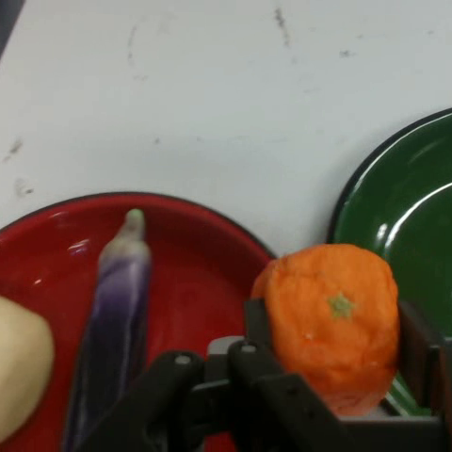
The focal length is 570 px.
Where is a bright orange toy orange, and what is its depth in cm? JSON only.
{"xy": [330, 296], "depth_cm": 17.1}
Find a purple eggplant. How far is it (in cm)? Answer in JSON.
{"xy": [112, 358], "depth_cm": 29.9}
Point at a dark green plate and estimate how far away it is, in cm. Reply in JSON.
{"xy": [440, 201], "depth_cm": 34.6}
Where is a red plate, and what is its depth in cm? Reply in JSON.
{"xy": [39, 263], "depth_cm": 35.4}
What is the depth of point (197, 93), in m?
0.411
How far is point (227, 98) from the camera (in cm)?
40.6
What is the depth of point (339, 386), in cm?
16.0
